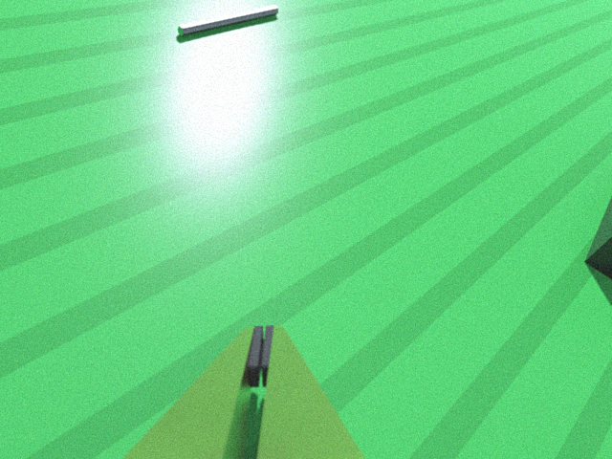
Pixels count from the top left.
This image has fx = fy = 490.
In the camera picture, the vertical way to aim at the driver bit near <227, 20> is up.
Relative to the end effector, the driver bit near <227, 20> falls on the left.
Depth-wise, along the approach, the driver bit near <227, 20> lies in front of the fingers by 154 millimeters.
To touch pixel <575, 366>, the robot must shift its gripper 100 millimeters to the right, 26 millimeters down and 23 millimeters forward.
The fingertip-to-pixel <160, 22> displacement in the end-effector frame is 57 millimeters to the left, 93 millimeters up and 142 millimeters forward.
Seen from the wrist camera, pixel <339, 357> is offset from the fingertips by 21 millimeters to the right.
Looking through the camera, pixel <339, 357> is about 140 millimeters away.
